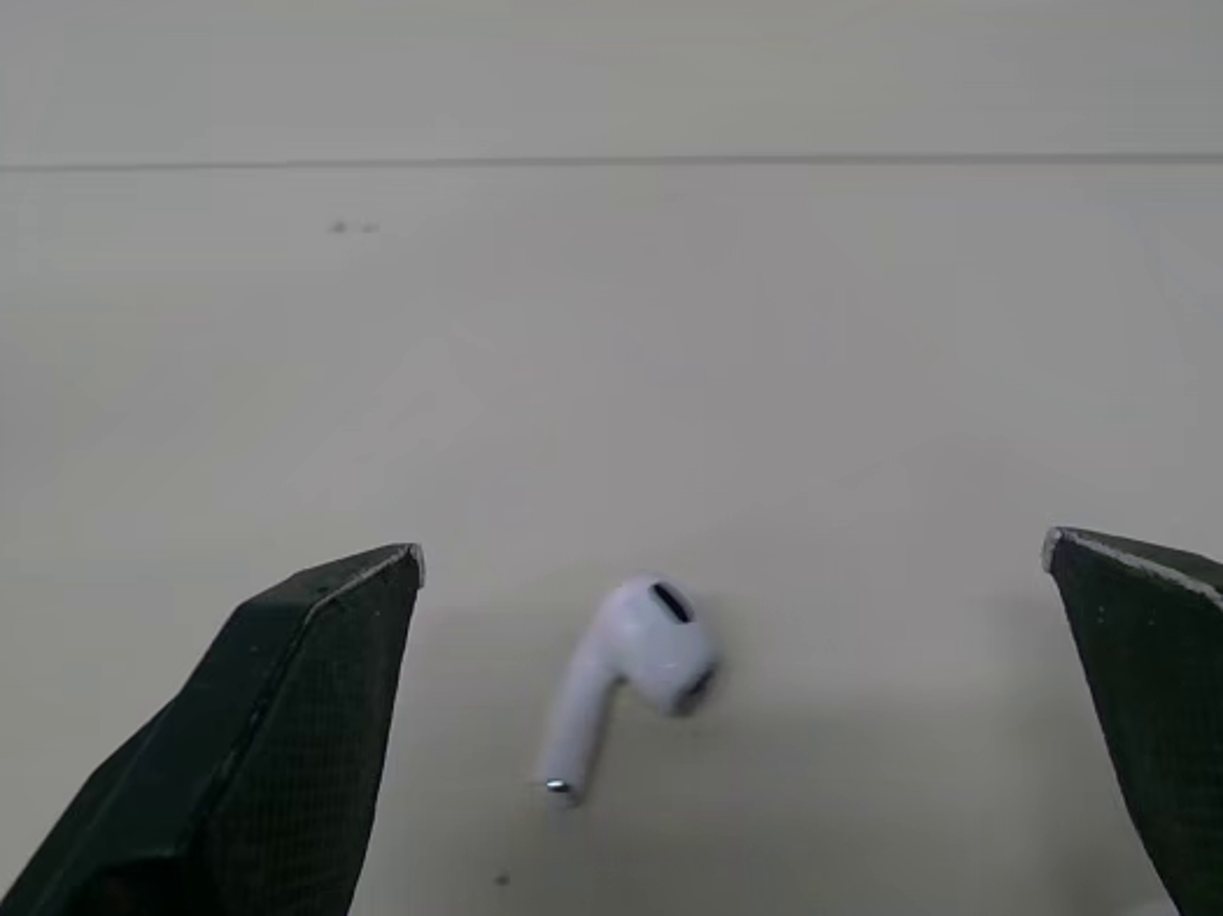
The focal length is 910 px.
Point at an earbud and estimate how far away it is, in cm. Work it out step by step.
Position in the image: (625, 677)
Edges: (545, 738), (697, 614)
Apparent span = sqrt((697 - 545)^2 + (738 - 614)^2) = 196 px
Real span ≈ 2.4 cm
Depth = focal length * real span / apparent span = 910 * 2.4 / 196 = 11.1 cm
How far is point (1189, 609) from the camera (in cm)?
7.6
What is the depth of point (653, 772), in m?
0.110
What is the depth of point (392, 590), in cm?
9.5
